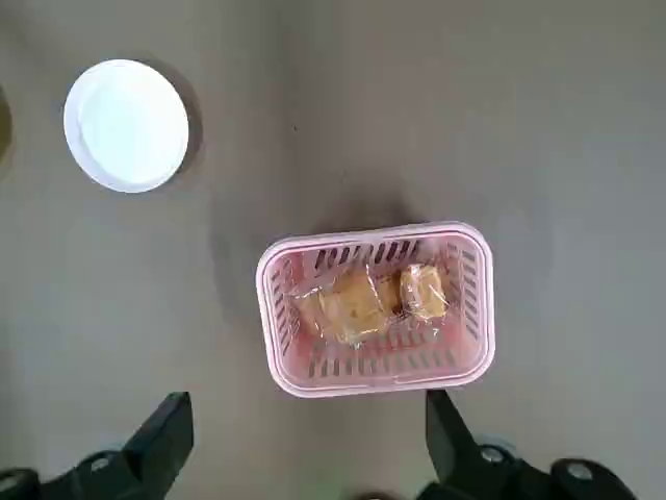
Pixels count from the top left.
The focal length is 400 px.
Q1. If I push the white plate at x=126, y=115 from its right side, will it move toward the centre or away from the centre of the photo?
Options: away from the centre | toward the centre
A1. away from the centre

Q2. Dragging the white plate at x=126, y=115 to the left in the image: away from the centre or toward the centre?
Options: away from the centre | toward the centre
A2. away from the centre

